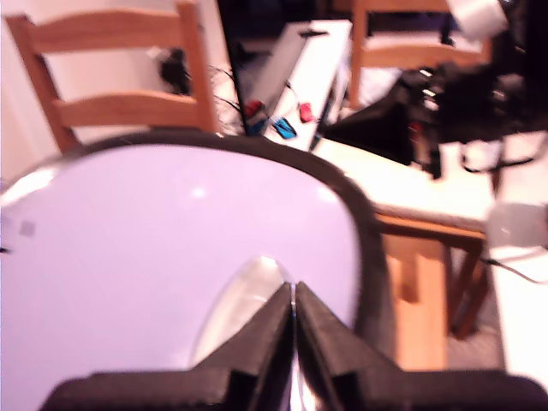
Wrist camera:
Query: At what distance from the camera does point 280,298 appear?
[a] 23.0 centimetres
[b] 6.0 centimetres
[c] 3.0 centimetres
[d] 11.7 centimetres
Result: d
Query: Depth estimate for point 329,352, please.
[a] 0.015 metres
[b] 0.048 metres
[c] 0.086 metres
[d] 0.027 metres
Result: c
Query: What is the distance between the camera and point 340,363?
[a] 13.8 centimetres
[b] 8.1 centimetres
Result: b
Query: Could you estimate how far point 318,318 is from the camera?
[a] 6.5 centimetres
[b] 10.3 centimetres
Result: b
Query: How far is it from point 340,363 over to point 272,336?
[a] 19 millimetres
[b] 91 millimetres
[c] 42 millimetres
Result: a
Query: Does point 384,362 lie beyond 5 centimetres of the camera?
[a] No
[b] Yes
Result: b
